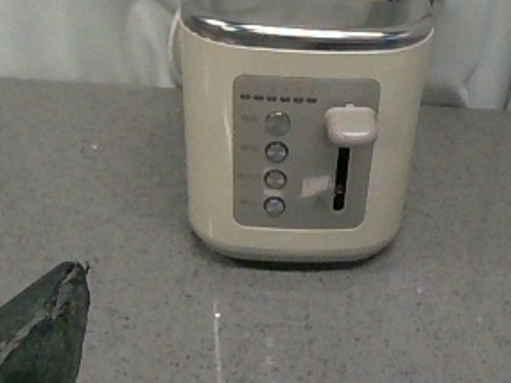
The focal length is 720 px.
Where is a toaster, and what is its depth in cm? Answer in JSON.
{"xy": [321, 181], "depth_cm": 44.1}
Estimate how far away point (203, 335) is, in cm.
44.2
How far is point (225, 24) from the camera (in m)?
0.394
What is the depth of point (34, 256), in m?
0.494
